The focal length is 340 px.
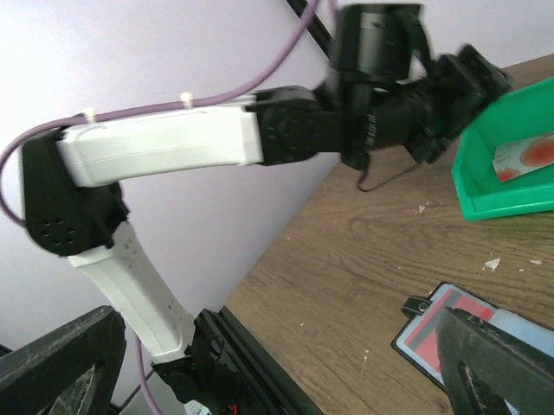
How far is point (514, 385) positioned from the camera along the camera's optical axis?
6.4cm

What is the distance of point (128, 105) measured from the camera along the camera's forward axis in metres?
0.708

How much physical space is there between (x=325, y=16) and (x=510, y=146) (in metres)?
0.582

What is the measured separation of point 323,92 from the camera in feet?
1.038

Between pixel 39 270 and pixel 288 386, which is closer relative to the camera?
pixel 288 386

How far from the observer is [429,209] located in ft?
1.730

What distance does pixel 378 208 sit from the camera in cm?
62.2

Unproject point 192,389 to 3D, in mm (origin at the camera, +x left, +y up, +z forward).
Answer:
(115, -253, 465)

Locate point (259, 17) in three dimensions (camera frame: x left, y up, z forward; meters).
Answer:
(0.040, 0.470, 0.829)

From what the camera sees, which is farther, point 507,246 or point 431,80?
point 507,246

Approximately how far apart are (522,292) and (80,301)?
0.753 meters

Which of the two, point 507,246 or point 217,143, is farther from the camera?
point 507,246

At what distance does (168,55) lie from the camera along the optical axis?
73.7cm

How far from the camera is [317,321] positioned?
1.734 feet

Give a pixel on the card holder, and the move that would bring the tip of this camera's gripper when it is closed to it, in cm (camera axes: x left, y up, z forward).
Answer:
[423, 334], offset (-16.5, -10.8, 28.2)

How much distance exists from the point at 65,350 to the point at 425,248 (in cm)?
48.4

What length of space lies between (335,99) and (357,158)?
5.8cm

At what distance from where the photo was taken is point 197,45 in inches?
30.16
